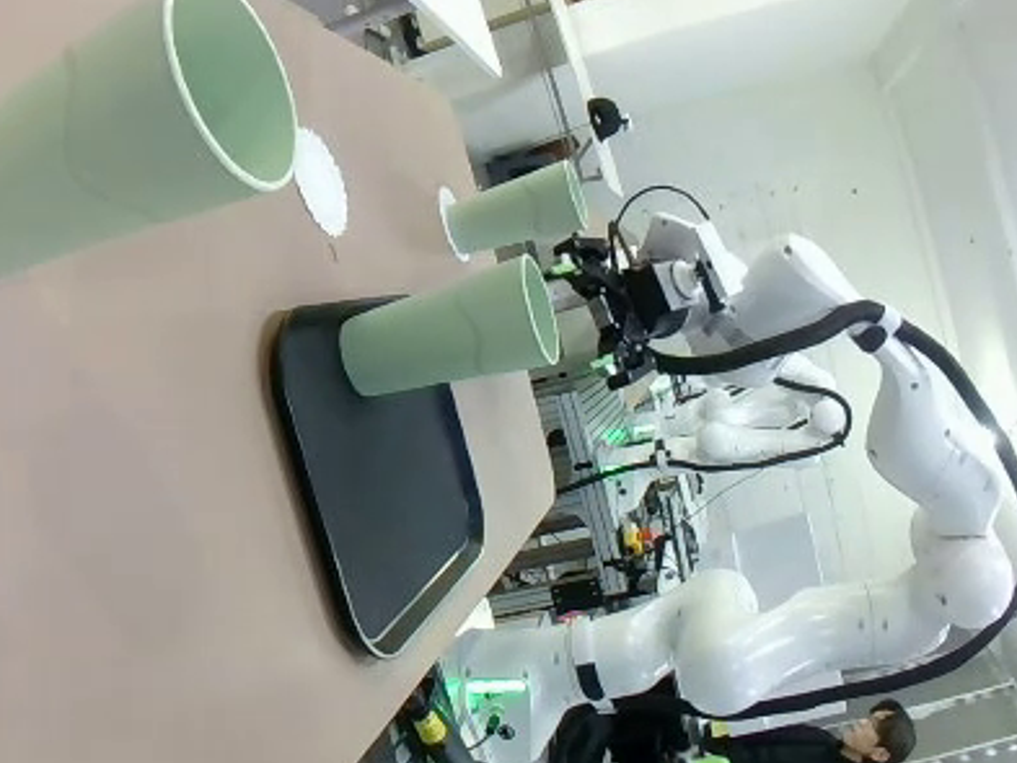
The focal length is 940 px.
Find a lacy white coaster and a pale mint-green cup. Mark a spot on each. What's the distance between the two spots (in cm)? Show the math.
Lacy white coaster: pixel (319, 179), depth: about 75.9 cm
Pale mint-green cup: pixel (164, 120), depth: about 27.7 cm
Offset in the image plane: about 12.8 cm
Depth offset = 75.9 - 27.7 = 48.2 cm
Straight-line distance = sqrt(offset in the image plane^2 + depth offset^2) = sqrt(12.8^2 + 48.2^2) = 49.9 cm
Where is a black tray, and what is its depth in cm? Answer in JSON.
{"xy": [381, 464], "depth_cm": 75.3}
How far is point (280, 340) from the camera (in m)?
0.62
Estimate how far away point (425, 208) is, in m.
1.02
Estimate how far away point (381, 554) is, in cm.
71.5
